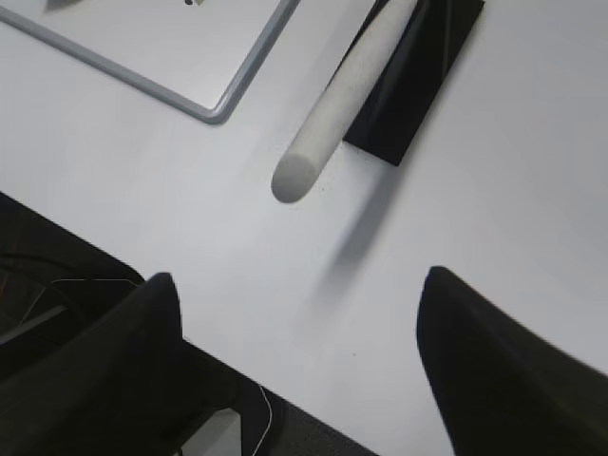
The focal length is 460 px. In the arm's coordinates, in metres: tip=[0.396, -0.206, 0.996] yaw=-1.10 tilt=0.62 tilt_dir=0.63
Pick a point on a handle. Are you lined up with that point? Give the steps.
Handle: at (337, 105)
Where the gripper would land, going straight down: (330, 302)
Error right in the image ≈ 0.010 m
Error up in the image ≈ 0.084 m
Image right, in the arm's axes = (cos(yaw), sin(yaw)) = (cos(-1.10), sin(-1.10)) = (0.454, -0.891)
Image up, in the arm's axes = (-sin(yaw), cos(yaw)) = (0.891, 0.454)
Move = error right · image right + error up · image up = 0.010 · (0.454, -0.891) + 0.084 · (0.891, 0.454) = (0.079, 0.029) m
Goal = tip + move = (0.396, -0.206) + (0.079, 0.029) = (0.475, -0.177) m
Distance to move = √(0.079² + 0.029²) = 0.084 m
Lined up (within 0.02 m)? 0.084 ≥ 0.02, so no
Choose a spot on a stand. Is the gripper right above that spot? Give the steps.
Stand: at (418, 85)
Where the gripper would land, going straight down: (330, 302)
Error right in the image ≈ 0.068 m
Error up in the image ≈ 0.155 m
Image right, in the arm's axes = (cos(yaw), sin(yaw)) = (cos(-1.10), sin(-1.10)) = (0.454, -0.891)
Image up, in the arm's axes = (-sin(yaw), cos(yaw)) = (0.891, 0.454)
Move = error right · image right + error up · image up = 0.068 · (0.454, -0.891) + 0.155 · (0.891, 0.454) = (0.169, 0.010) m
Goal = tip + move = (0.396, -0.206) + (0.169, 0.010) = (0.565, -0.196) m
Distance to move = √(0.169² + 0.010²) = 0.169 m
Lined up (within 0.02 m)? 0.169 ≥ 0.02, so no
